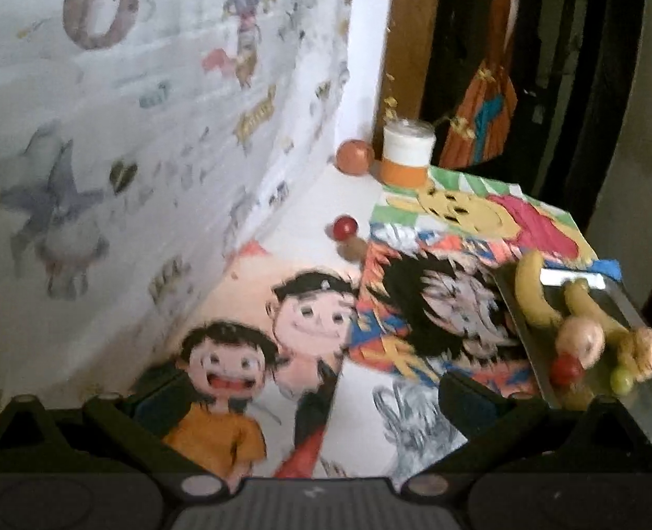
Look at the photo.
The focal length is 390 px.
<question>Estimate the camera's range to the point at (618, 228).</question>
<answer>128.3 centimetres.</answer>
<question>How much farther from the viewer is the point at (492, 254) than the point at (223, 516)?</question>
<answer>42.5 centimetres.</answer>
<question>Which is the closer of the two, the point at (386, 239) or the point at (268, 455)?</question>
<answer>The point at (268, 455).</answer>
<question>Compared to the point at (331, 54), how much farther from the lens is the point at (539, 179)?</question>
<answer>193.3 centimetres.</answer>
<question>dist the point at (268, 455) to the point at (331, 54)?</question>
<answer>41.2 centimetres.</answer>
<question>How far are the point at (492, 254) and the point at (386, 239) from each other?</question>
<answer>14.2 centimetres.</answer>
